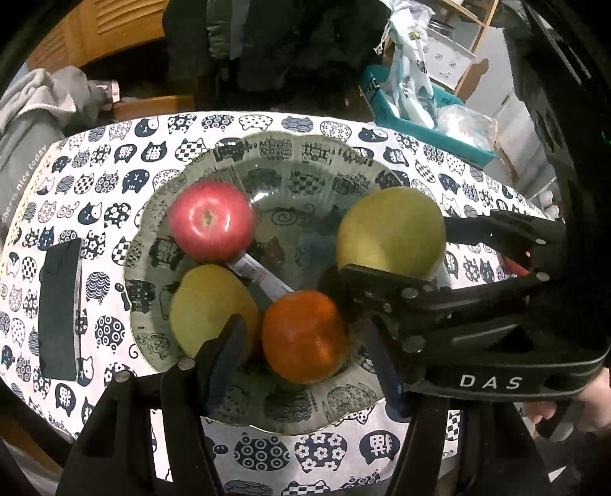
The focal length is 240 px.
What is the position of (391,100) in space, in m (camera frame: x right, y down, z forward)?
(0.203, -0.363, 0.426)

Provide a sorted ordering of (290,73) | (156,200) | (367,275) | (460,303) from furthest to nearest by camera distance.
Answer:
(290,73), (156,200), (367,275), (460,303)

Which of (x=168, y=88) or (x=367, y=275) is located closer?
(x=367, y=275)

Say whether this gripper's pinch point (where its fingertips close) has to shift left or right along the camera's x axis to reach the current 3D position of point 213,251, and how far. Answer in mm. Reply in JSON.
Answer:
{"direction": "left", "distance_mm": 64}

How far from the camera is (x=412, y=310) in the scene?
3.00 inches

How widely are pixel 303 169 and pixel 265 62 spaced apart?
0.987 feet

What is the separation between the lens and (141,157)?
0.223 meters

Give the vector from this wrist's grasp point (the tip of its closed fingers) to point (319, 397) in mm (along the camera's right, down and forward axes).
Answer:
(13, 76, 32)

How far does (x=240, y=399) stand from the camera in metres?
0.151

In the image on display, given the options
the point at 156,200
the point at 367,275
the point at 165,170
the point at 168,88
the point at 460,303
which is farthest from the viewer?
the point at 168,88

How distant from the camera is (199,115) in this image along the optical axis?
9.44 inches

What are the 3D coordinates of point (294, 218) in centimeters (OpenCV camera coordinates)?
(-0.9, -3.8, 22.8)

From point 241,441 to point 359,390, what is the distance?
0.101 metres

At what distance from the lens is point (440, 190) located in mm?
269

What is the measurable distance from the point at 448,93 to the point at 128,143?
2.666ft

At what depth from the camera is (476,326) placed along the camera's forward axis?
0.056 m

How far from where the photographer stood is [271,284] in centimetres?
19.6

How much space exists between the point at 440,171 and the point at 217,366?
0.351 metres

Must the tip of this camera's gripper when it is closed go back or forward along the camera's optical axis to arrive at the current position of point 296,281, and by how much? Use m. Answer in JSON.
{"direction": "forward", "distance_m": 0.072}

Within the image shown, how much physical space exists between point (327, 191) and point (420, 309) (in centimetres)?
18.3

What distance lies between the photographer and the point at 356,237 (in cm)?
12.8

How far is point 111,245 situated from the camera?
0.619 ft

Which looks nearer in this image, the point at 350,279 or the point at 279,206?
the point at 350,279

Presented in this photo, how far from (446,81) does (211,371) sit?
0.863m

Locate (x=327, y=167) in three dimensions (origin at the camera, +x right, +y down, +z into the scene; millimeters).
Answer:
(23, -91, 224)

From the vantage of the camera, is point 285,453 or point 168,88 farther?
point 168,88

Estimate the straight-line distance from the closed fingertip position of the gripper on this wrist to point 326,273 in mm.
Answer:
83
